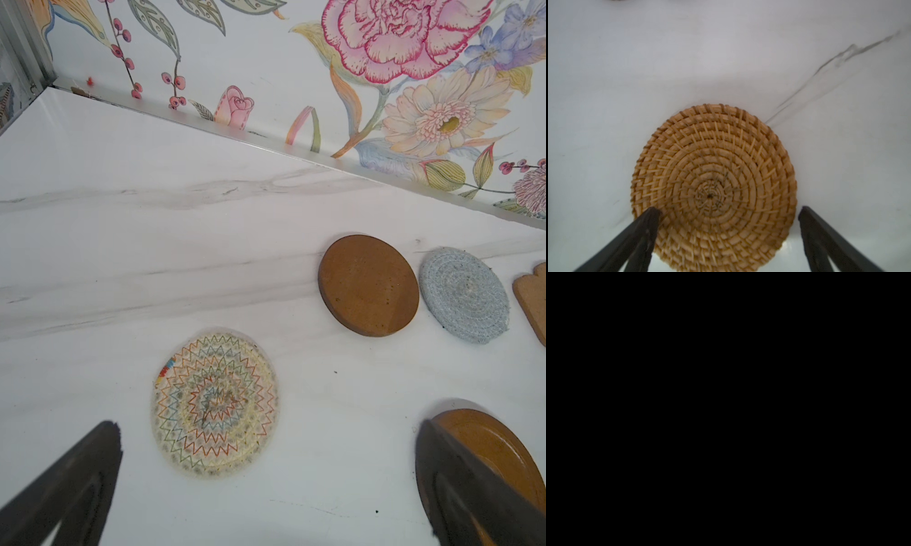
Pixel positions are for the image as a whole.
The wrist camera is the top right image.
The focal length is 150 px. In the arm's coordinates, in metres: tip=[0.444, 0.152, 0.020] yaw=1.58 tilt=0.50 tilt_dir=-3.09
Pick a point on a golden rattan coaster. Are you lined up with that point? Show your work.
Golden rattan coaster: at (715, 187)
Going straight down, the gripper lands at: (729, 217)
Gap right in the picture ≈ -0.009 m
Gap up in the picture ≈ 0.017 m
Picture right, in the arm's axes = (cos(yaw), sin(yaw)) = (cos(1.58), sin(1.58)) = (-0.009, 1.000)
Picture up, in the arm's axes = (-sin(yaw), cos(yaw)) = (-1.000, -0.009)
Move = gap right * picture right + gap up * picture up = -0.009 * (-0.009, 1.000) + 0.017 * (-1.000, -0.009) = (-0.017, -0.009) m
Target = tip + move = (0.444, 0.152) + (-0.017, -0.009) = (0.427, 0.143) m
Length of the move = sqrt((-0.017)^2 + (-0.009)^2) = 0.019 m
Lined up (within 0.02 m)? 0.019 < 0.02, so yes
